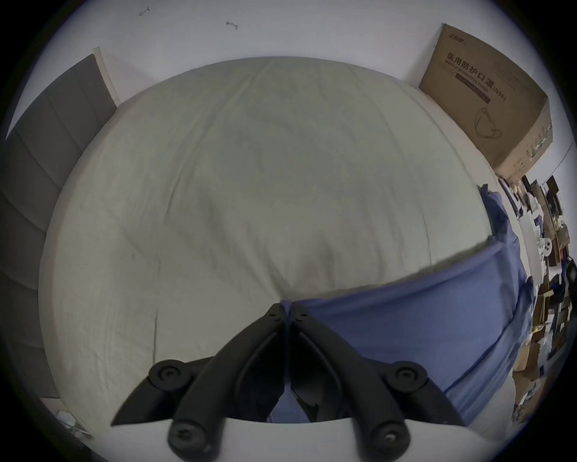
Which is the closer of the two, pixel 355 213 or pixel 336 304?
pixel 336 304

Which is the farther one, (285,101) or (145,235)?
(285,101)

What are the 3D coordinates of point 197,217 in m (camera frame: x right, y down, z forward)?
(-0.085, -0.014, 0.145)

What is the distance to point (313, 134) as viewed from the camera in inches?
7.73

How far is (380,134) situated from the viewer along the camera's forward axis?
21.2 cm

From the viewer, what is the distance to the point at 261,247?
13.6 cm

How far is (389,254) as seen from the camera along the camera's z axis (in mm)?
139

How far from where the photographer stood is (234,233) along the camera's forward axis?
14.0 centimetres

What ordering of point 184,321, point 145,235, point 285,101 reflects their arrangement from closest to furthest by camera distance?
point 184,321
point 145,235
point 285,101

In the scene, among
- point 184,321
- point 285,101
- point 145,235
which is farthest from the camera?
point 285,101

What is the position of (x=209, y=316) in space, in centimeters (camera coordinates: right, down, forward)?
(-6.2, 6.6, 11.3)

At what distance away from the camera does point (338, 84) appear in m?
0.295

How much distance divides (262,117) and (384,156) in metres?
0.178

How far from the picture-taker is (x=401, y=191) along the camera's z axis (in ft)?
0.553

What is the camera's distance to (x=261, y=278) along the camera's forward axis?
0.127 meters

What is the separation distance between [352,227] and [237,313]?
121mm

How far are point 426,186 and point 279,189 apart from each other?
198 millimetres

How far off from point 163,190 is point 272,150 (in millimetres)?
134

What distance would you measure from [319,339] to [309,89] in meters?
0.391

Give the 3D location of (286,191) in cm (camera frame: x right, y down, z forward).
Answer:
(-0.2, -3.8, 15.8)

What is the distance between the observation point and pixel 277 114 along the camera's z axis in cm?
21.4

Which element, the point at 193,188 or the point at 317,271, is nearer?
the point at 317,271

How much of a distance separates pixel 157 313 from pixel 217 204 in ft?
0.379
